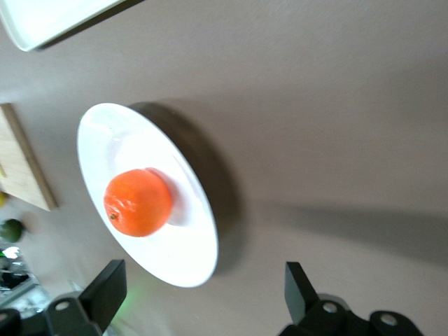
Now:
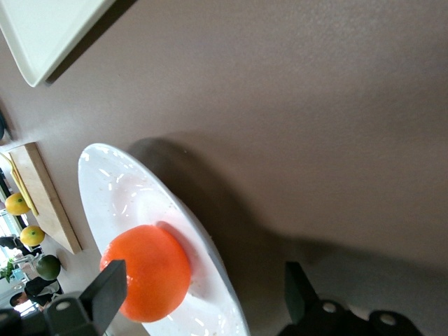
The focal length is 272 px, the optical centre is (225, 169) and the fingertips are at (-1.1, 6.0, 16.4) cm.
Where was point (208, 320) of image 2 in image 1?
[183, 240]
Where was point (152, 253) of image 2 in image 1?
[145, 185]
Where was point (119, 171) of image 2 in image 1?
[118, 126]
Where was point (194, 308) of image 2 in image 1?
[172, 232]
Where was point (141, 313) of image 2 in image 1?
[136, 229]
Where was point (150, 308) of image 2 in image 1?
[144, 225]
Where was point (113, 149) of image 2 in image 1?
[121, 107]
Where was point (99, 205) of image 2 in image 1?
[95, 156]
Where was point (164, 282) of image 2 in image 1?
[154, 207]
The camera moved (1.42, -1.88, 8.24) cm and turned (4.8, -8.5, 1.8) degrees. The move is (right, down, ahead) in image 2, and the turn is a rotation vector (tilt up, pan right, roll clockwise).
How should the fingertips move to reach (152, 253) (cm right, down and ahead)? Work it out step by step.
Same point in image 1: (145, 185)
Lens distortion: small
Corrected for the turn = (145, 185) rotated by (-4.8, 8.5, -1.8) degrees = (188, 209)
Parallax in y = 209 - 253 = -44 px
Pixels from centre = 209 - 169 = 40 px
Depth = (focal length × move down - pixels from centre × move ahead) / parallax = (272 × (-1.88) - 40 × 8.24) / (-44) = (-511.36 - 329.6) / (-44) = -840.96 / (-44) = 19.1 cm
Right of the camera = (x - centre x) × depth / focal length = (152 - 225) × 19.1 / 272 = -5.1 cm
Down from the camera = (y - centre y) × depth / focal length = (253 - 169) × 19.1 / 272 = 5.9 cm
Offset = (right, down, depth) - fingertips = (-5.1, 5.9, 19.1) - (-1.1, 6.0, 16.4) = (-4.0, -0.1, 2.7) cm
Would closing now pinch that exact spot? no
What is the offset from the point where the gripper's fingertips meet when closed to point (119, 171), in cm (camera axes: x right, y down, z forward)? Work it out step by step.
Same point in image 1: (118, 126)
Lens distortion: small
Corrected for the turn = (118, 126) rotated by (-4.8, 8.5, -1.8) degrees = (162, 153)
Parallax in x = 162 - 119 = 43 px
Pixels from centre = 162 - 225 = -63 px
Depth = (focal length × move right - pixels from centre × move ahead) / parallax = (272 × 1.42 - (-63) × 8.24) / 43 = (386.24 - (-519.12)) / 43 = 905.36 / 43 = 21.1 cm
Right of the camera = (x - centre x) × depth / focal length = (119 - 225) × 21.1 / 272 = -8.2 cm
Down from the camera = (y - centre y) × depth / focal length = (171 - 169) × 21.1 / 272 = 0.2 cm
Offset = (right, down, depth) - fingertips = (-8.2, 0.2, 21.1) - (-1.1, 6.0, 16.4) = (-7.1, -5.8, 4.7) cm
Would closing now pinch that exact spot? no
